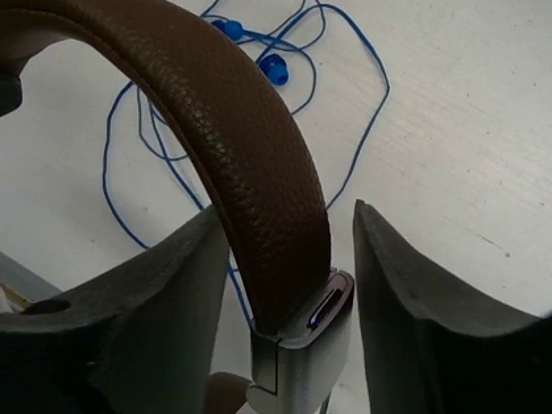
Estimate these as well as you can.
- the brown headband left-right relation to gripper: left
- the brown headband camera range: 0.108 meters
